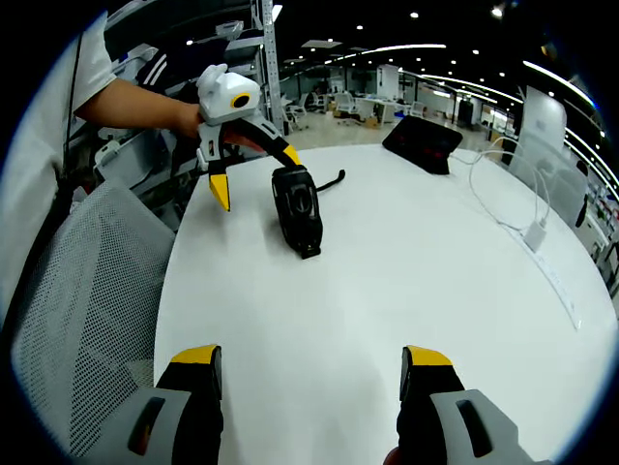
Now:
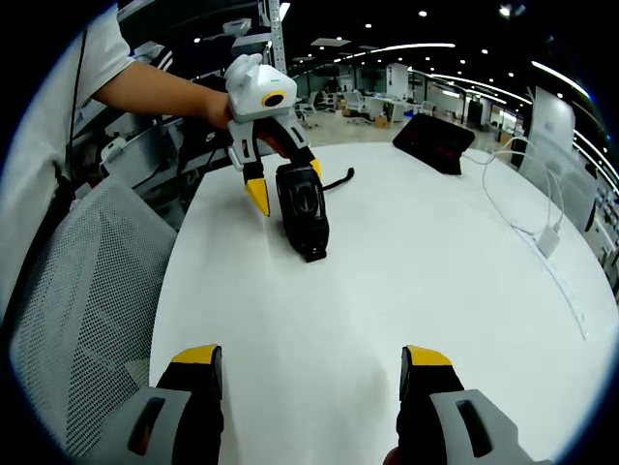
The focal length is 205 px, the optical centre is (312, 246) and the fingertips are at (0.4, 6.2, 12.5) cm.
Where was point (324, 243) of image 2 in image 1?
[318, 241]
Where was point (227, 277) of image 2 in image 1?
[227, 275]
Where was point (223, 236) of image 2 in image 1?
[221, 236]
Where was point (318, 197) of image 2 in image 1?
[312, 198]
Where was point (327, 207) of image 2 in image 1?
[320, 208]
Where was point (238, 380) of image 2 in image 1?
[237, 379]
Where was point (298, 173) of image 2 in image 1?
[293, 176]
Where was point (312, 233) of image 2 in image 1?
[307, 233]
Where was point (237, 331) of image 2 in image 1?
[235, 331]
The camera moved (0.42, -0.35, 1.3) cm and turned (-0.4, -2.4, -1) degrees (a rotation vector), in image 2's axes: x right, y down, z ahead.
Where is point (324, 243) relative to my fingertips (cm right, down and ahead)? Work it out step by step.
Match in image 1: (318, 241)
Lens distortion: small
Corrected for the turn = (318, 241) rotated by (0.4, 2.4, 1) degrees = (327, 240)
Disparity in x = 327 − 324 = 3 px, too small to triangulate
Estimated depth ≈ 21.9 cm
Right of the camera = (x − centre x) × depth / focal length = (324 − 312) × 21.9 / 205 = 1.3 cm
Down from the camera = (y − centre y) × depth / focal length = (243 − 246) × 21.9 / 205 = -0.3 cm
Offset = (right, down, depth) − fingertips = (1.3, -0.3, 21.9) − (0.4, 6.2, 12.5) = (0.9, -6.5, 9.4) cm
Between the fingers? no
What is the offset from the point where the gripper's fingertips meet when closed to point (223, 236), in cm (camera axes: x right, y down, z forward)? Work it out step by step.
Match in image 1: (221, 236)
Lens distortion: small
Corrected for the turn = (221, 236) rotated by (0.4, 2.4, 1) degrees = (231, 233)
Disparity in x = 231 − 223 = 8 px, too small to triangulate
Estimated depth ≈ 26.6 cm
Right of the camera ≈ -12.3 cm
Down from the camera ≈ -1.4 cm
Offset = (right, down, depth) − fingertips = (-12.3, -1.4, 26.6) − (0.4, 6.2, 12.5) = (-12.7, -7.6, 14.1) cm
Between the fingers? no
